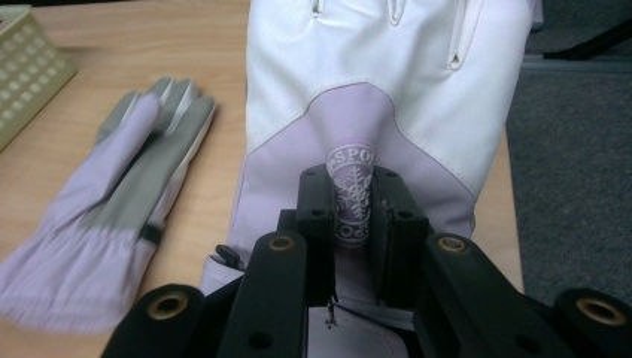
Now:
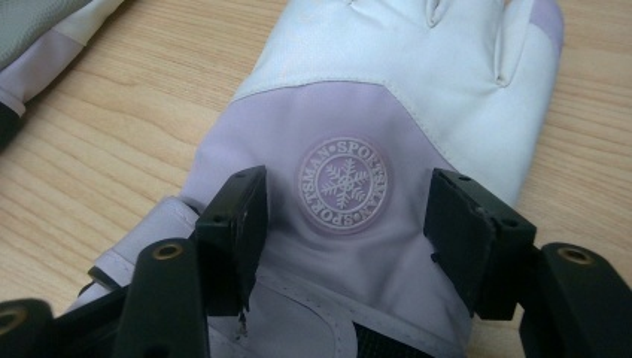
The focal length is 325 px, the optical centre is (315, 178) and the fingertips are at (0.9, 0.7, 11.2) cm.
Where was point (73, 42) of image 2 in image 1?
[179, 182]
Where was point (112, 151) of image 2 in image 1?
[216, 237]
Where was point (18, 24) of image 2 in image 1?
[155, 181]
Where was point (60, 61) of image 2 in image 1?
[175, 194]
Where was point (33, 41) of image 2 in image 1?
[164, 188]
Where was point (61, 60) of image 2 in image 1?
[175, 193]
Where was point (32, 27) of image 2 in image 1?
[162, 181]
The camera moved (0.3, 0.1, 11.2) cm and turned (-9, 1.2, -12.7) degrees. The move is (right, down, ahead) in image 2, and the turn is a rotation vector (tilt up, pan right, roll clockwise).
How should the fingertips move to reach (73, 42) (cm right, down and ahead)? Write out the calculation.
Match in image 1: (179, 182)
Lens distortion: small
Corrected for the turn = (179, 182) rotated by (9, -1.2, 12.7) degrees = (177, 99)
Shift in x = 177 - 73 = 104 px
Pixels from centre = 177 - 315 = -138 px
Depth = (focal length * move right - pixels from centre * move ahead) / shift = (325 * 0.3 - (-138) * 11.2) / 104 = (97.5 - (-1545.6)) / 104 = 1643.1 / 104 = 15.8 cm
Right of the camera ~ -11.9 cm
Down from the camera ~ -6.7 cm
From the fingertips = (right, down, depth) - fingertips = (-11.9, -6.7, 15.8) - (0.9, 0.7, 11.2) = (-12.8, -7.4, 4.6) cm
Between the fingers? no
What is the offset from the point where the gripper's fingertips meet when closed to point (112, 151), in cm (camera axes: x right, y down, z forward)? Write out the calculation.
Match in image 1: (216, 237)
Lens distortion: small
Corrected for the turn = (216, 237) rotated by (9, -1.2, 12.7) degrees = (205, 162)
Shift in x = 205 - 112 = 93 px
Pixels from centre = 205 - 315 = -110 px
Depth = (focal length * move right - pixels from centre * move ahead) / shift = (325 * 0.3 - (-110) * 11.2) / 93 = (97.5 - (-1232)) / 93 = 1329.5 / 93 = 14.3 cm
Right of the camera = (x - centre x) * depth / focal length = (112 - 315) * 14.3 / 325 = -8.9 cm
Down from the camera = (y - centre y) * depth / focal length = (151 - 178) * 14.3 / 325 = -1.2 cm
From the fingertips = (right, down, depth) - fingertips = (-8.9, -1.2, 14.3) - (0.9, 0.7, 11.2) = (-9.8, -1.9, 3.1) cm
Between the fingers? no
